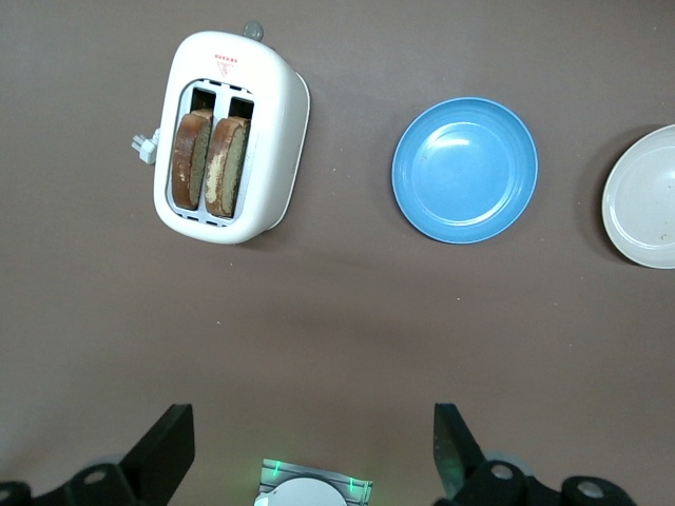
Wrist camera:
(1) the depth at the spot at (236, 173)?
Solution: approx. 43.9 cm
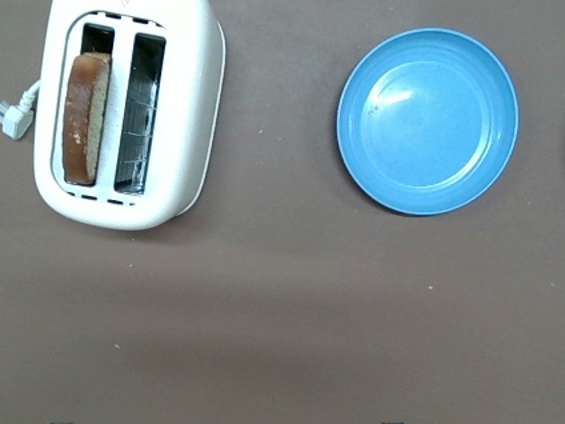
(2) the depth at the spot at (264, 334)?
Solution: approx. 61.5 cm
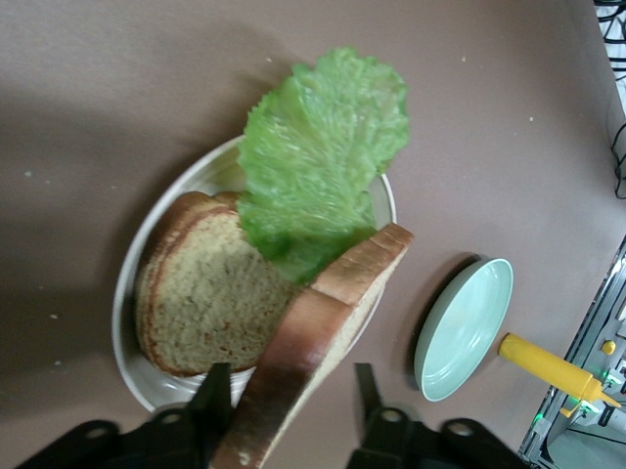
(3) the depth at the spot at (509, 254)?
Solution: approx. 54.3 cm
